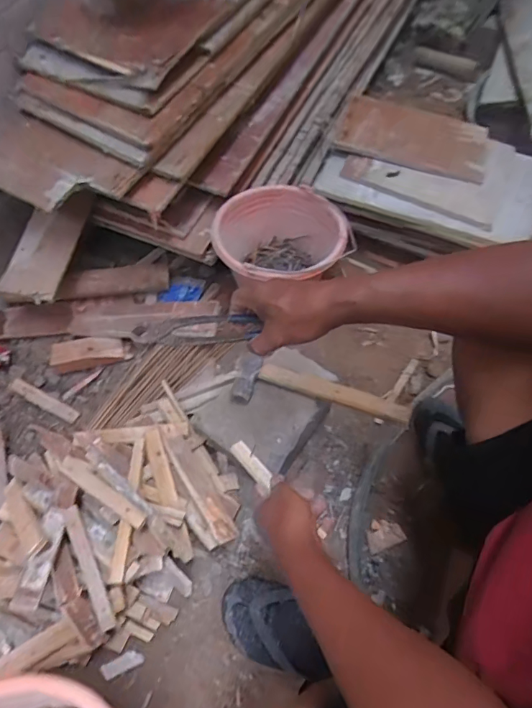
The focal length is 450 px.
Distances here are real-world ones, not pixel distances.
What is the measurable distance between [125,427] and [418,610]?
562mm

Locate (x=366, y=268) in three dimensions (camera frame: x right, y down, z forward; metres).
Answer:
(0.229, -0.196, 1.027)

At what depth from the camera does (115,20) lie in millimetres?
780

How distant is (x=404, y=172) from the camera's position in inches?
35.41

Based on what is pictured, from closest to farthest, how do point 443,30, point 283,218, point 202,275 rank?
point 283,218, point 202,275, point 443,30

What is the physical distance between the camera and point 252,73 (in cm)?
89.0

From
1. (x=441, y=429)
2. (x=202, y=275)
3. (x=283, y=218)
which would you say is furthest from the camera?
(x=202, y=275)

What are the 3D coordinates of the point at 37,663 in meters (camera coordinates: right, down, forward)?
(-0.302, 0.409, 0.594)

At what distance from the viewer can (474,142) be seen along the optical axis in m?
0.942

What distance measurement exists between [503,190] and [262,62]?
1.868ft

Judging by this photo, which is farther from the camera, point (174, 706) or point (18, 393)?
point (18, 393)

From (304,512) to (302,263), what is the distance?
2.058 feet

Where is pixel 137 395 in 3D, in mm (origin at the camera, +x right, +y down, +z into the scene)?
(-241, 78, 847)

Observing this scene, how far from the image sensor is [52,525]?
24.29 inches

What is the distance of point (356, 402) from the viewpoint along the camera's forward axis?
71.3cm

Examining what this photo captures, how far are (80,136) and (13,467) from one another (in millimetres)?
608

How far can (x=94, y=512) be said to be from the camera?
68.6 centimetres

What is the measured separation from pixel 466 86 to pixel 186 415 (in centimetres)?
136.1

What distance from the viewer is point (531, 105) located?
1334mm

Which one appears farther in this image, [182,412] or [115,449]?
[182,412]

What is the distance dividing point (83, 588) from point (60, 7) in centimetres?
101.8

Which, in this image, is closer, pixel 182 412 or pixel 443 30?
pixel 182 412

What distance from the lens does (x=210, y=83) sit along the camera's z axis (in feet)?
2.825
